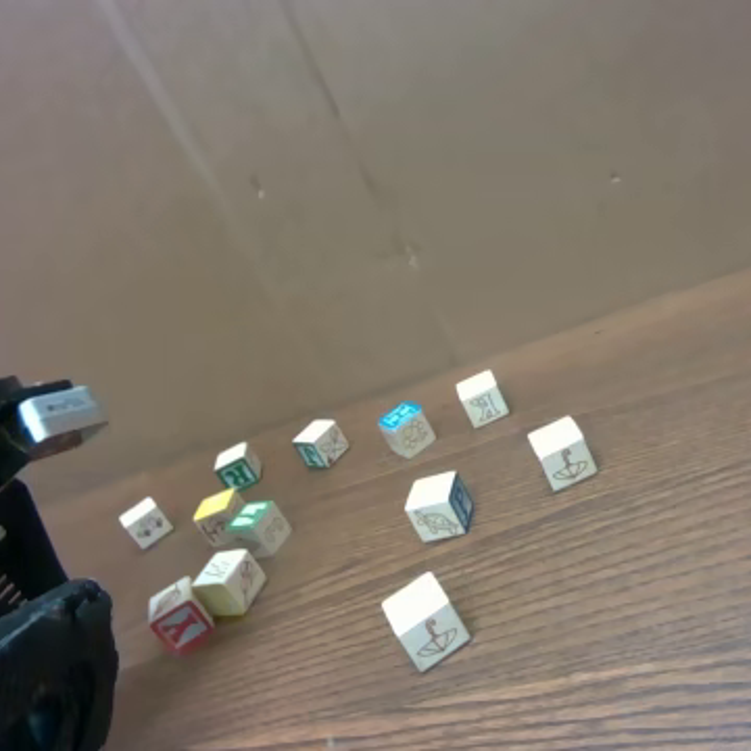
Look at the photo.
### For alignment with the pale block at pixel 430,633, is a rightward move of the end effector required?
No

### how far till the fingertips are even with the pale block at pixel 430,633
Around 0.177 metres forward.

